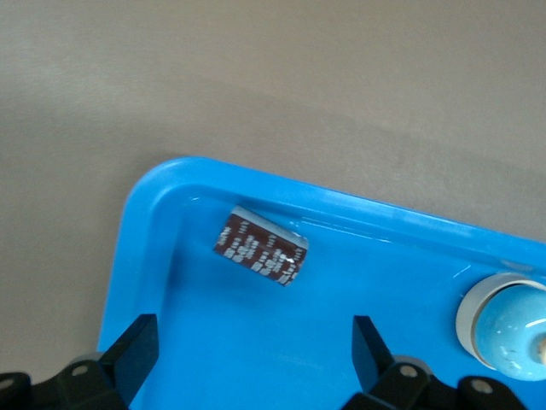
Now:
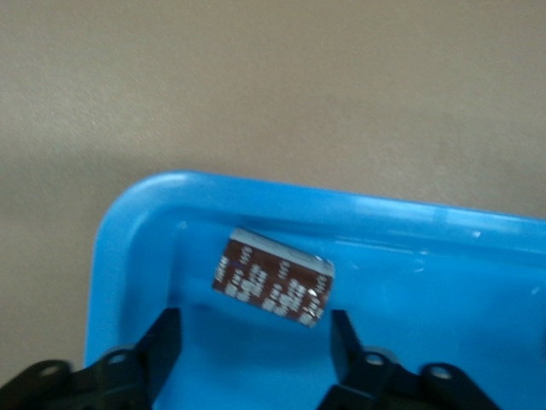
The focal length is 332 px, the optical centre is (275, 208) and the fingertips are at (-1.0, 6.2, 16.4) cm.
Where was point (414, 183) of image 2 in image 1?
[375, 184]
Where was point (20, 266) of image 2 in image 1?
[46, 219]
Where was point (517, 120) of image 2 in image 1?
[457, 145]
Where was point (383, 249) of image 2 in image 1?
[347, 233]
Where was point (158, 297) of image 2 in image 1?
[168, 254]
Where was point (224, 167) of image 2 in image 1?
[228, 155]
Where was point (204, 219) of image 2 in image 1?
[211, 195]
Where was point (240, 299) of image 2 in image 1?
[235, 260]
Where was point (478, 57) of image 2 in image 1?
[436, 93]
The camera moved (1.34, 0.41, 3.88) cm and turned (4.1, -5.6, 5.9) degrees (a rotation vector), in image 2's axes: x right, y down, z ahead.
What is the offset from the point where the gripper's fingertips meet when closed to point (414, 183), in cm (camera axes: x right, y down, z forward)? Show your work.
Same point in image 1: (375, 184)
Lens distortion: small
Corrected for the turn = (375, 184) rotated by (-4.1, 5.6, -5.9) degrees = (409, 195)
Parallax in y = 195 - 183 = 12 px
Pixels from centre = 195 - 208 = -13 px
Depth = (focal length × move down - pixels from centre × move ahead) / parallax = (332 × 0.41 - (-13) × 3.88) / 12 = (136.12 - (-50.44)) / 12 = 186.56 / 12 = 15.5 cm
Right of the camera = (x - centre x) × depth / focal length = (414 - 275) × 15.5 / 332 = 6.5 cm
Down from the camera = (y - centre y) × depth / focal length = (183 - 208) × 15.5 / 332 = -1.2 cm
From the fingertips = (right, down, depth) - fingertips = (6.5, -1.2, 15.5) - (-1.0, 6.2, 16.4) = (7.5, -7.4, -0.9) cm
Would closing now pinch that exact spot? no
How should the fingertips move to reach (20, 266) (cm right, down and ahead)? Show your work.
Same point in image 1: (46, 219)
Lens distortion: small
Corrected for the turn = (46, 219) rotated by (-4.1, 5.6, -5.9) degrees = (93, 262)
Parallax in x = 93 - 20 = 73 px
Pixels from centre = 93 - 275 = -182 px
Depth = (focal length × move right - pixels from centre × move ahead) / parallax = (332 × 1.34 - (-182) × 3.88) / 73 = (444.88 - (-706.16)) / 73 = 1151.04 / 73 = 15.8 cm
Right of the camera ≈ -12.3 cm
Down from the camera ≈ 2.8 cm
From the fingertips = (right, down, depth) - fingertips = (-12.3, 2.8, 15.8) - (-1.0, 6.2, 16.4) = (-11.3, -3.4, -0.6) cm
Would closing now pinch that exact spot? no
